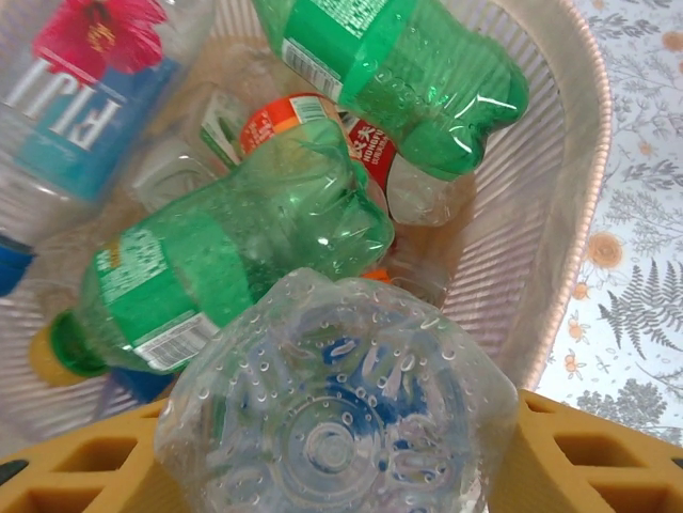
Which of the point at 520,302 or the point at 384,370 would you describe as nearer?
the point at 384,370

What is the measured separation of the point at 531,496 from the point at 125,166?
19.8cm

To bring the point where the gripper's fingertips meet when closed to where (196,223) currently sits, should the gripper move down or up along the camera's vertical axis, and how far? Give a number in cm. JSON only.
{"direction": "up", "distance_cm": 4.7}

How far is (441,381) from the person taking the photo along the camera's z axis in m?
0.071

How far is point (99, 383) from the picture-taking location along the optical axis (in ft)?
0.651

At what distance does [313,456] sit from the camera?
69 millimetres

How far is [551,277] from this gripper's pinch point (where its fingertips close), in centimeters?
9.3

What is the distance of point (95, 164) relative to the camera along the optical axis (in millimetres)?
181

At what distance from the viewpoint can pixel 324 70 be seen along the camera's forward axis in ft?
0.587

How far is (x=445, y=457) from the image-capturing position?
0.229ft

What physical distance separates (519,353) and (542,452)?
82 millimetres

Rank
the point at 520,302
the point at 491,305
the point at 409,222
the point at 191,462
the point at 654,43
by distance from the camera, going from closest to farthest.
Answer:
the point at 191,462 < the point at 520,302 < the point at 491,305 < the point at 409,222 < the point at 654,43

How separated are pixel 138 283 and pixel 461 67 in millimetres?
150

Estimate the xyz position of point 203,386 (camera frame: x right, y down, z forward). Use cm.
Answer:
(-2.3, 2.2, 7.1)

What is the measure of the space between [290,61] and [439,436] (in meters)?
0.172

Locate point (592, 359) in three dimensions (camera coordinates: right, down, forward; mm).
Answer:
(266, 107, 433)

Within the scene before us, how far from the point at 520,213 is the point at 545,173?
0.020m

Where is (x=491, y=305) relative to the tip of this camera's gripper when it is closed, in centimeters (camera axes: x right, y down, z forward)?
(6.4, -1.4, 8.6)

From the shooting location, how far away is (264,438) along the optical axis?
69mm

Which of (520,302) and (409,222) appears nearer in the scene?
(520,302)

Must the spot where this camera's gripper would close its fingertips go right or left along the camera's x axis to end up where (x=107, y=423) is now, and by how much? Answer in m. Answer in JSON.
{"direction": "left", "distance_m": 0.044}

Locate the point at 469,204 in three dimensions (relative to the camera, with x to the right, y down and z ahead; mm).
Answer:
(78, -31, 247)

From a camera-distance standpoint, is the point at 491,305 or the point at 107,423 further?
the point at 491,305

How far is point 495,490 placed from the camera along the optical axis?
0.262 feet

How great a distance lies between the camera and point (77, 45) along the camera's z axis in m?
0.166

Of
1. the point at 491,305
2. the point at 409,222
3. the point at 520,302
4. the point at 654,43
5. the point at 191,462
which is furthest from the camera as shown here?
the point at 654,43

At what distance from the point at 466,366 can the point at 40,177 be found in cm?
18.3
